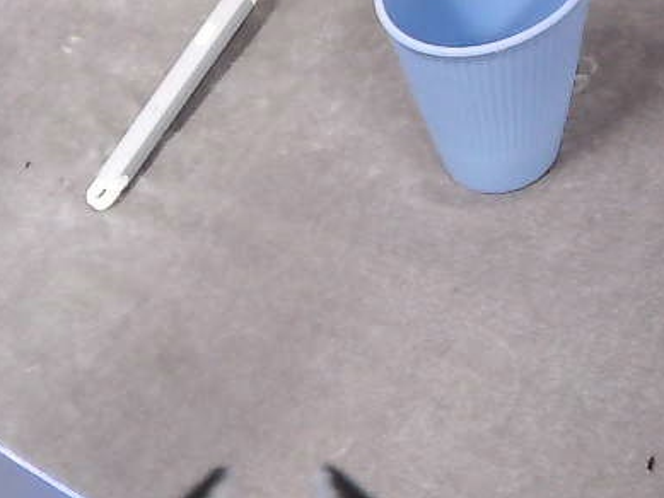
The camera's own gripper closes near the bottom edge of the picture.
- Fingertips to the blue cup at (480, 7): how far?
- Right now, the blue cup at (480, 7) is 29.0cm from the gripper tips.
